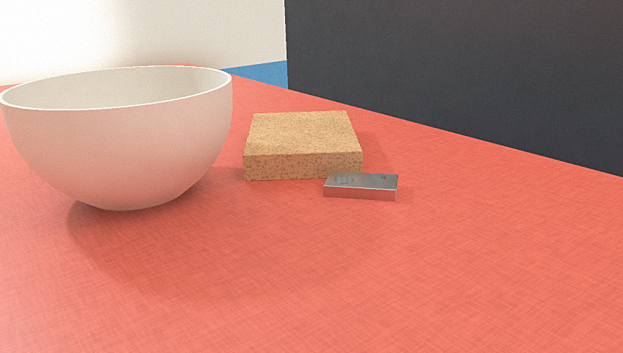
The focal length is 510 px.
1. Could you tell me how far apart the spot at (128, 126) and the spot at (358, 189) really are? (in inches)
8 in
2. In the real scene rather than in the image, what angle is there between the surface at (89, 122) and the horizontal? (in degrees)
89 degrees
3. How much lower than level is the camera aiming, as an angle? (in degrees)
21 degrees
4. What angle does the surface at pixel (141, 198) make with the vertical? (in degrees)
44 degrees
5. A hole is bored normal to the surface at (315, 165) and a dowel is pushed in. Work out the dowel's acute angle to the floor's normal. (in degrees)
90 degrees
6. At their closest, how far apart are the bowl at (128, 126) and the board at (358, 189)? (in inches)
4 in
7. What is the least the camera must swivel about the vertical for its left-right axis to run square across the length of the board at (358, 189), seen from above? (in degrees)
77 degrees
